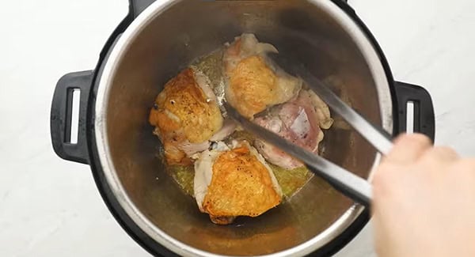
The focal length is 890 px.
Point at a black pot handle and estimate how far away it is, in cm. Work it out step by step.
Pixel: (66, 116)
Endpoints: (68, 160), (73, 73)
Apparent span = sqrt((73 - 68)**2 + (160 - 73)**2) = 87 px
True span ~ 8.1 cm
Depth = focal length * true span / apparent span = 890 * 8.1 / 87 = 82.9 cm
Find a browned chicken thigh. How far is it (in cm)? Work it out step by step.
Pixel: (185, 116)
Endpoints: (179, 164), (191, 69)
Apparent span = sqrt((191 - 179)**2 + (164 - 69)**2) = 96 px
True span ~ 9.9 cm
Depth = focal length * true span / apparent span = 890 * 9.9 / 96 = 91.8 cm
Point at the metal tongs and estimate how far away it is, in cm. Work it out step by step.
Pixel: (313, 160)
Endpoints: (268, 57), (371, 187)
Apparent span = sqrt((371 - 268)**2 + (187 - 57)**2) = 166 px
True span ~ 13.7 cm
Depth = focal length * true span / apparent span = 890 * 13.7 / 166 = 73.5 cm
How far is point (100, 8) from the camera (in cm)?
95.1
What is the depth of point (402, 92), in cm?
80.9
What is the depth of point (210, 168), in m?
0.913
